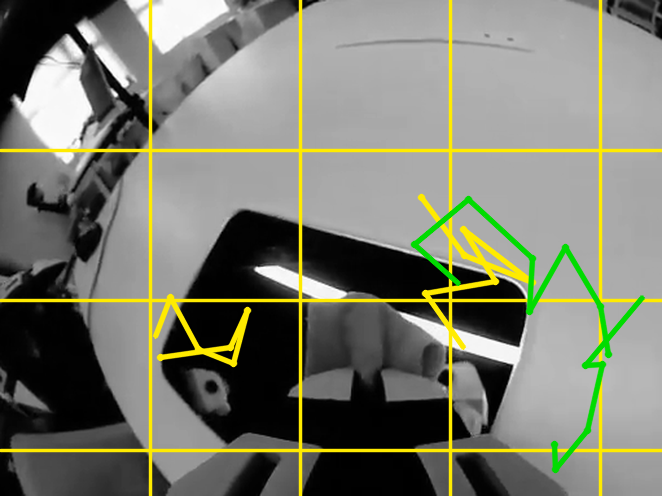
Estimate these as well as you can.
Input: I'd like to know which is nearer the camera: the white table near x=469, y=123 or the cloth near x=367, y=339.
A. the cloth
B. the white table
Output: A
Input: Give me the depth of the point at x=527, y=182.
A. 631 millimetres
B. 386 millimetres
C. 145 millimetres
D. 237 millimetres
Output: C
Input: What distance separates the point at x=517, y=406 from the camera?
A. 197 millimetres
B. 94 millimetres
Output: B
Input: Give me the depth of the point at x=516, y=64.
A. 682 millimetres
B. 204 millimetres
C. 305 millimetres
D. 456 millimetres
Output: B
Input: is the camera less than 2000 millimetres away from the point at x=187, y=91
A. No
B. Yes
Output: A
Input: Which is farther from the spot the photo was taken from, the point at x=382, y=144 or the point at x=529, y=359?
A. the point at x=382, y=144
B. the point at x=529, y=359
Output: A
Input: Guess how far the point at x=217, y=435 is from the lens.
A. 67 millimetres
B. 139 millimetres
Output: B
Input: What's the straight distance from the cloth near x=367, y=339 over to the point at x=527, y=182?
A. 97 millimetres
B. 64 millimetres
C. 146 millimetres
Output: C
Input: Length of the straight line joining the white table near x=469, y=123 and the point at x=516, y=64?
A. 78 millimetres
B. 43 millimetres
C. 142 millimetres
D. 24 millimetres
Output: C
